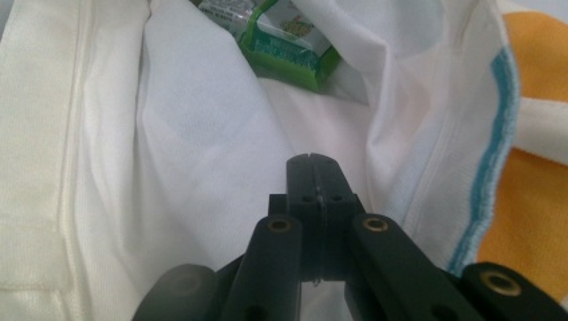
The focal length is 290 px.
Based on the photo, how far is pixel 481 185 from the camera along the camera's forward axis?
0.083 m

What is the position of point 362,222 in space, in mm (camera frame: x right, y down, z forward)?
(19, 15, 70)

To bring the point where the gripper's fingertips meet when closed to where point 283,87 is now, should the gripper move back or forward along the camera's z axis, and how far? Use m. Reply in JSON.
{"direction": "forward", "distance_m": 0.046}

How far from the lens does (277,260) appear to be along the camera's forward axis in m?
0.059

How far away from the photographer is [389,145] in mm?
114

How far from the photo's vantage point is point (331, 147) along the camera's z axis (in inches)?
5.61

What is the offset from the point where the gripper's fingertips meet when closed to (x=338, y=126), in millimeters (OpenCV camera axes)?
(19, -24, 35)

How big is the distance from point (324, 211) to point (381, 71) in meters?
0.078

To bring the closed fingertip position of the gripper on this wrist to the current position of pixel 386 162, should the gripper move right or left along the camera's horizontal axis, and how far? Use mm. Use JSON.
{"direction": "right", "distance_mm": 29}

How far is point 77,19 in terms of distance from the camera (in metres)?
0.167

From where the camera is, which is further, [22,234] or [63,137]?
[63,137]

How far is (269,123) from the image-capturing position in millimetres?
115

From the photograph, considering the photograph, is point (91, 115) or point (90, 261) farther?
point (91, 115)

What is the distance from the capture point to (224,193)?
0.105 metres

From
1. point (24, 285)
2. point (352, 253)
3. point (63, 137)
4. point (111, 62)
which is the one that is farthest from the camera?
point (111, 62)

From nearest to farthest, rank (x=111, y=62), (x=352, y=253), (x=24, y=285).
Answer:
(x=352, y=253) → (x=24, y=285) → (x=111, y=62)

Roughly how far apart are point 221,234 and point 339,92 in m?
0.101

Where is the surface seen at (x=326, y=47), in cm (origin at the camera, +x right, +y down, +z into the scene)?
(2.4, -6.3, 16.3)

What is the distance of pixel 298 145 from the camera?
13.9 cm

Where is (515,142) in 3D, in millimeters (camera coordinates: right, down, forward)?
(94, -7, 117)

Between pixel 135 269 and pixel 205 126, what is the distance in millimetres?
63

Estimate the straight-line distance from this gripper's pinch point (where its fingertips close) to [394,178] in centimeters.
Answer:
3.2

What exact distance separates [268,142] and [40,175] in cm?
9.7

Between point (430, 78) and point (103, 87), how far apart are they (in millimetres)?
157

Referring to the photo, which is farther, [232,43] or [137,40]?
[137,40]

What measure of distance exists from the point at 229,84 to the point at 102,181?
7.0 centimetres

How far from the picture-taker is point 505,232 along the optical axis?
103 mm
